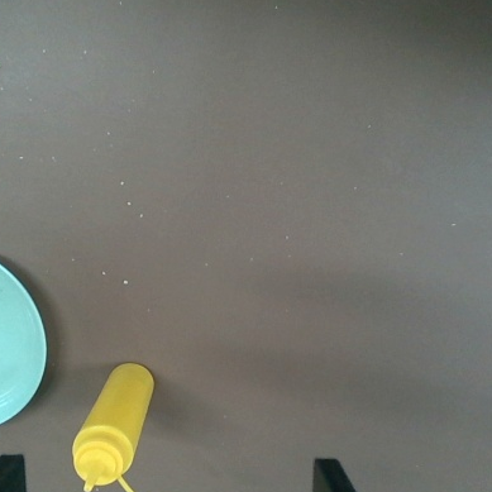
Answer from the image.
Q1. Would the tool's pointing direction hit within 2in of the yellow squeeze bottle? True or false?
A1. False.

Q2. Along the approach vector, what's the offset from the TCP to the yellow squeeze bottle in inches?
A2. Approximately 7.2in.

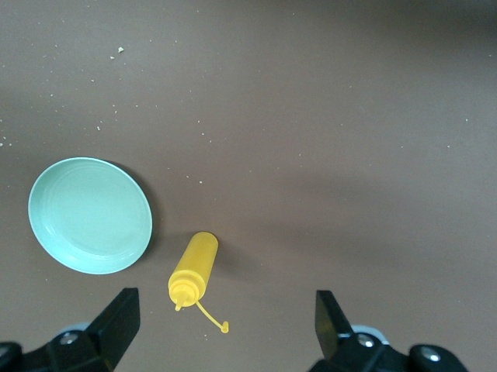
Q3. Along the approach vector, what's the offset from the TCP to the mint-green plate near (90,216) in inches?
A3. Approximately 13.2in.

